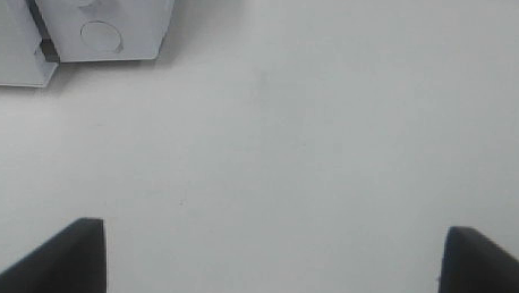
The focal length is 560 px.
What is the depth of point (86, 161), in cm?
46.4
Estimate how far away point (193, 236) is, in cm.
40.8
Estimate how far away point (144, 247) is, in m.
0.406
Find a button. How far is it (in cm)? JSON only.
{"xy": [101, 35], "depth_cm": 50.7}
